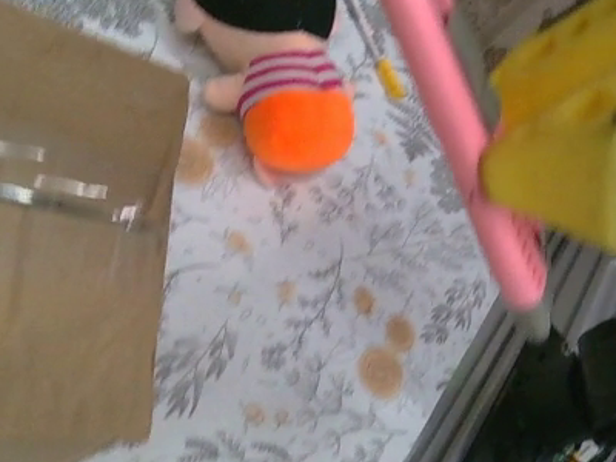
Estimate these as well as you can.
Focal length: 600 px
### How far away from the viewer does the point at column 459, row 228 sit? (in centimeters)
Approximately 55.2 centimeters.

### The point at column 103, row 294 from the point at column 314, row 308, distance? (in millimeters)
Just about 255 millimeters.

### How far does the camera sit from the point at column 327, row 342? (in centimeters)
The point at column 327, row 342 sits about 41.8 centimeters away.

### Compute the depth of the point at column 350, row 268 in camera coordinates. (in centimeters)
It's 46.0 centimeters away.

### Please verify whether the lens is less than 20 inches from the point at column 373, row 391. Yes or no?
yes

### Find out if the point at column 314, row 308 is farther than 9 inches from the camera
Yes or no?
yes

